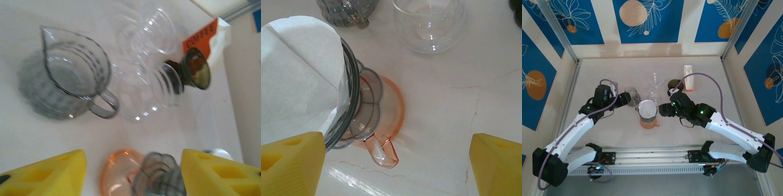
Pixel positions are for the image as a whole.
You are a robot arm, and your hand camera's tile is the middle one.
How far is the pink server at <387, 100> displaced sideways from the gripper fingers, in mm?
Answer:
left 13 mm
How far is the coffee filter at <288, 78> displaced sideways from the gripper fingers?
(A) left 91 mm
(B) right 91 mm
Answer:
A
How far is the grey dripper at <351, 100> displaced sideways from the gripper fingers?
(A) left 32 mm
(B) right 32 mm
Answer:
A
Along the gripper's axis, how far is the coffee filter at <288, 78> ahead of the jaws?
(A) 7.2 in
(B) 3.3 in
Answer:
B
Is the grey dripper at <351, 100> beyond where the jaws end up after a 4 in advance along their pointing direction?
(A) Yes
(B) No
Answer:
B
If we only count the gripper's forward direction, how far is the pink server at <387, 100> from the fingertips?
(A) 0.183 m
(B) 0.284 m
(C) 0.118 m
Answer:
A
